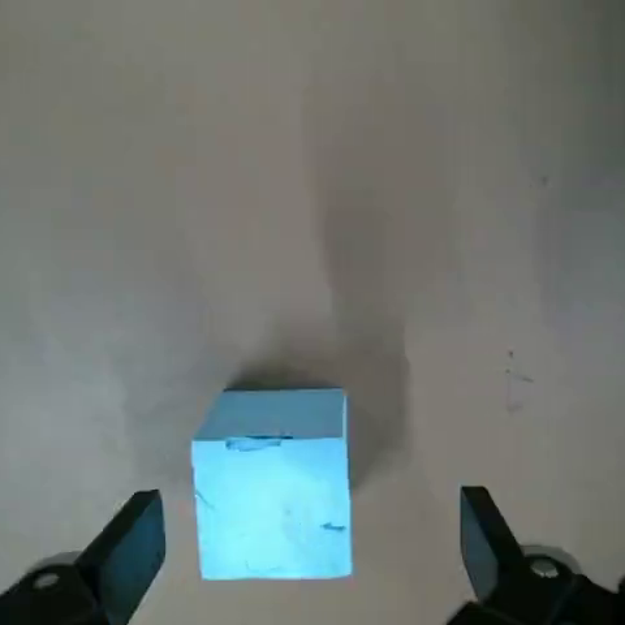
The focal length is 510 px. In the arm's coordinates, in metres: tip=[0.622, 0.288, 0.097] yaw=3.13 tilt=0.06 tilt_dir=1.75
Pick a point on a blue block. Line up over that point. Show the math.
Blue block: pixel (274, 482)
Spot straight below the gripper: (318, 464)
Error right in the image ≈ -0.015 m
Error up in the image ≈ -0.006 m
Image right, in the arm's axes = (cos(yaw), sin(yaw)) = (cos(3.13), sin(3.13)) = (-1.000, 0.012)
Image up, in the arm's axes = (-sin(yaw), cos(yaw)) = (-0.012, -1.000)
Move = error right * image right + error up * image up = -0.015 * (-1.000, 0.012) + (-0.006) * (-0.012, -1.000) = (0.015, 0.006) m
New position = tip + move = (0.622, 0.288) + (0.015, 0.006) = (0.637, 0.294) m
Length of the move = sqrt(0.015^2 + 0.006^2) = 0.016 m
Already lined up (within 0.02 m)? 0.016 < 0.02, so yes
